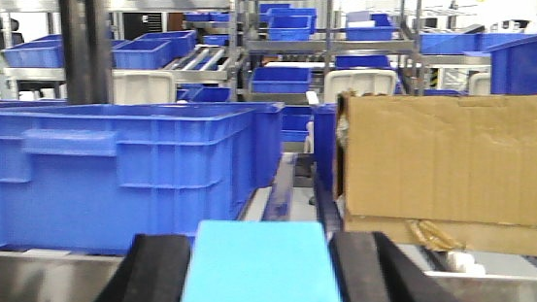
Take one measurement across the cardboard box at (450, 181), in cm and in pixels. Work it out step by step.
Actual size ≈ 18.6 cm
Edges: (450, 249), (451, 98)
Size in the image = √((451 − 450)² + (249 − 98)²) = 151 px
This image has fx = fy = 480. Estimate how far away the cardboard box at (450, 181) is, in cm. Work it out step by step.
Depth = focal length × actual size ÷ size in the image = 480 × 18.6 ÷ 151 = 59.1 cm
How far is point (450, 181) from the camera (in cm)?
59.7
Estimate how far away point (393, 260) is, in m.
0.100
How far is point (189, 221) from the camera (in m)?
0.555
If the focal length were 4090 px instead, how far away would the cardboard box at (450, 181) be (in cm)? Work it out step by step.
Depth = focal length × actual size ÷ size in the image = 4090 × 18.6 ÷ 151 = 503.8 cm
